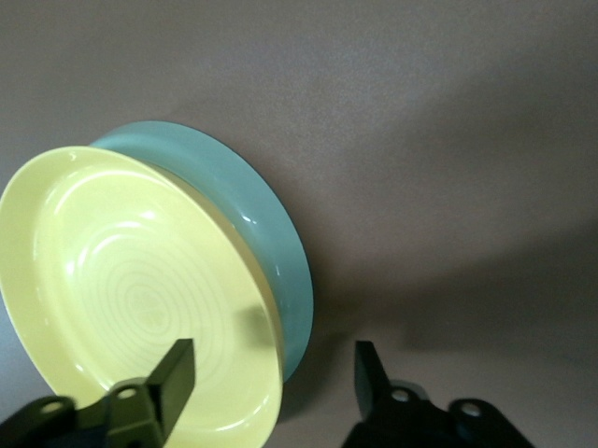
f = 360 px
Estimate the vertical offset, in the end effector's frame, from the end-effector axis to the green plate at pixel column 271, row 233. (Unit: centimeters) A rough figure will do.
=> up by 5
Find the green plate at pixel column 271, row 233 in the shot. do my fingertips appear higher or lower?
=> lower
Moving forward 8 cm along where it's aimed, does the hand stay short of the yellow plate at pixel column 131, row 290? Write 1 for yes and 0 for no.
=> 0
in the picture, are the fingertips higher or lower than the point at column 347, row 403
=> higher
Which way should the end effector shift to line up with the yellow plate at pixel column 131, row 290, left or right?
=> left
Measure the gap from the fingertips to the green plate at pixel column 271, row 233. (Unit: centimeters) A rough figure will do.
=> 6
